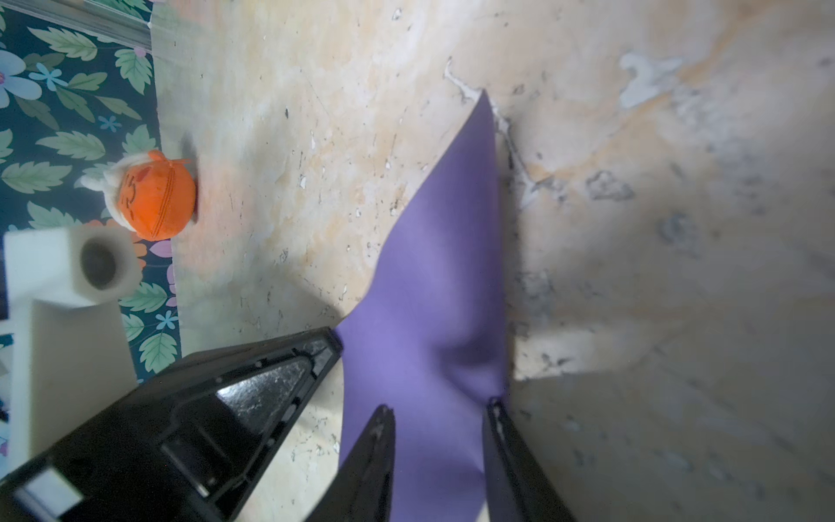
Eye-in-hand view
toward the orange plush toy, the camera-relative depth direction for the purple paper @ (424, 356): farther
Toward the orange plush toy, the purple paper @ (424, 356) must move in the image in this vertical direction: up.
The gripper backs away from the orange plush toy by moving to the right.
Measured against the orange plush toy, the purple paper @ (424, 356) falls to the right in the image.
